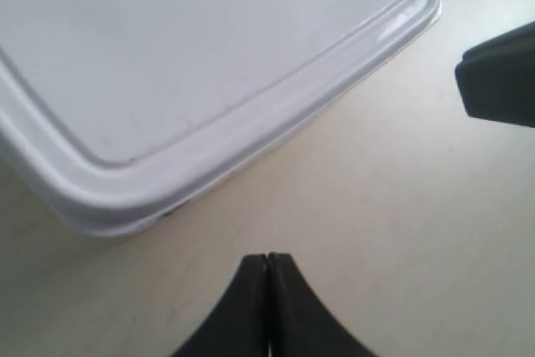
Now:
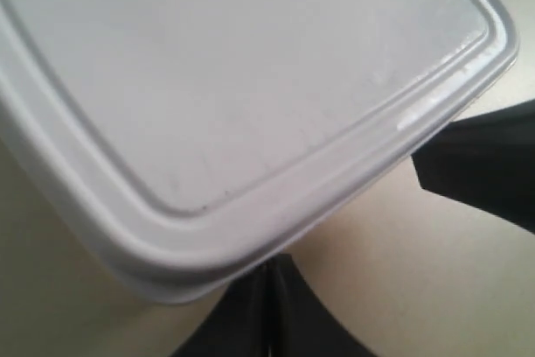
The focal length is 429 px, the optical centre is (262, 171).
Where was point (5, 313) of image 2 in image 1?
out of view
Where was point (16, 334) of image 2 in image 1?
out of view
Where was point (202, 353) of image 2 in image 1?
on the gripper
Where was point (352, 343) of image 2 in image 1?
on the gripper
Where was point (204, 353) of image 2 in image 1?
on the gripper
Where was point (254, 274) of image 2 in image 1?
on the gripper
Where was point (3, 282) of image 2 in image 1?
out of view
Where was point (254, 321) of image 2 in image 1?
on the gripper
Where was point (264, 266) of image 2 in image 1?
on the gripper
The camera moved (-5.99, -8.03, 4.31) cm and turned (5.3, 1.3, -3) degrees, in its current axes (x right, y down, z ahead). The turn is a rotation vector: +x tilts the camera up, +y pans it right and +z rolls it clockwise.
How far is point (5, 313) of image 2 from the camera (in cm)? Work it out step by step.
Match in image 1: out of view, so can't triangulate
Estimated depth ≈ 13.5 cm
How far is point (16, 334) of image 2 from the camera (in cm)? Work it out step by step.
Match in image 1: out of view, so can't triangulate
Estimated depth ≈ 13.4 cm
